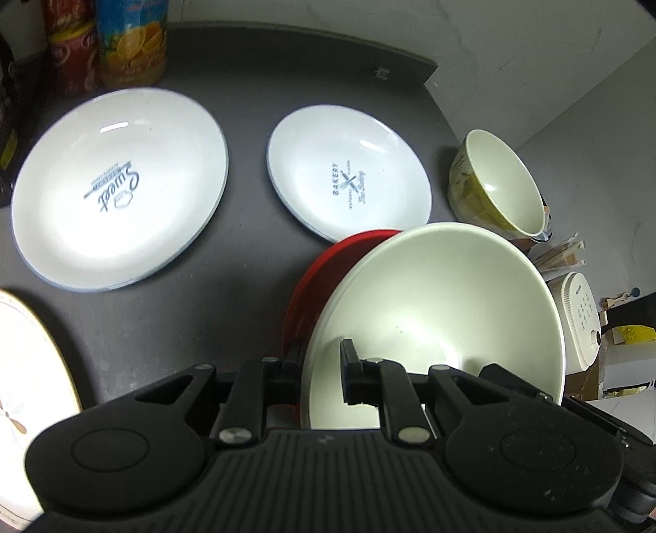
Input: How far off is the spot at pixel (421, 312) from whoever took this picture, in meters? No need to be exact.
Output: About 0.20 meters
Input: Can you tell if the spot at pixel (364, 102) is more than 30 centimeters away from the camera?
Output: Yes
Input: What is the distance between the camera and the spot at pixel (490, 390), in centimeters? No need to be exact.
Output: About 8 centimeters
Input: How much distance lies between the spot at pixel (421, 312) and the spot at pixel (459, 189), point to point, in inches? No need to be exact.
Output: About 8 inches
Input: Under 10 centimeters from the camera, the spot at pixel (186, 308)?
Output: No
